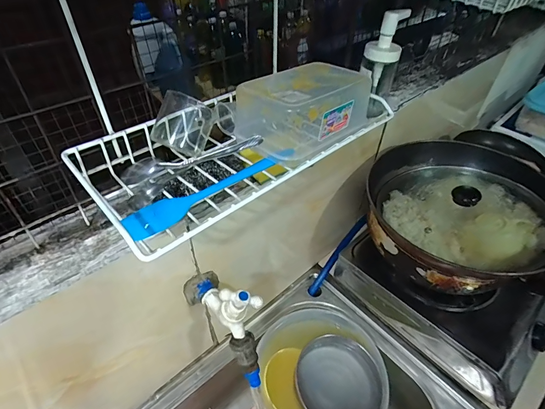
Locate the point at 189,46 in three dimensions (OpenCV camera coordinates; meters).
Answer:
(-0.362, -0.691, 1.446)

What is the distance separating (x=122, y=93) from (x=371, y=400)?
60.6 centimetres

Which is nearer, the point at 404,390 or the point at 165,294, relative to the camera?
the point at 165,294

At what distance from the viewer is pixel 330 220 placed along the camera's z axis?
811 mm

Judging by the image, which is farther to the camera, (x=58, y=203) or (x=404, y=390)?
(x=404, y=390)

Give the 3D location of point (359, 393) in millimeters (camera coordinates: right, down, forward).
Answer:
(155, 335, 588)

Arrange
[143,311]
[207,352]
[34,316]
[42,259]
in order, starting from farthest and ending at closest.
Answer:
[207,352] > [143,311] > [42,259] > [34,316]

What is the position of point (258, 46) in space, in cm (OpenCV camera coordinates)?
(-6.5, -72.9, 152.9)

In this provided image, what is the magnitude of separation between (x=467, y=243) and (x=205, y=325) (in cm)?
46.1

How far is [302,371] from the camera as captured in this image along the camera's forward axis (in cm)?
61.7

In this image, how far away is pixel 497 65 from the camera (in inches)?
40.81

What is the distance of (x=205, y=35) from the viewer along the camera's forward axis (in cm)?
139.9

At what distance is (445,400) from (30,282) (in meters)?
0.67

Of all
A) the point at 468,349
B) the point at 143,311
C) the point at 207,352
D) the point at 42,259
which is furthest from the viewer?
the point at 207,352

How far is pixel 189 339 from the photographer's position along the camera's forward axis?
57.1 cm

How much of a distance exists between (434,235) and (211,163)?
1.262 ft

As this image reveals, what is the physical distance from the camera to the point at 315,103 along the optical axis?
346mm

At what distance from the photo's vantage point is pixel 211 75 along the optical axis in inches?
57.80

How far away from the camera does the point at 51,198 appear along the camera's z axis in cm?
37.0

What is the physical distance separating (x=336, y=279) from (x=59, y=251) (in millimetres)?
550

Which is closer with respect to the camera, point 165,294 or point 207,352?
point 165,294

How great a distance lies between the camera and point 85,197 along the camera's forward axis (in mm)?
391

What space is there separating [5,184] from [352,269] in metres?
0.57
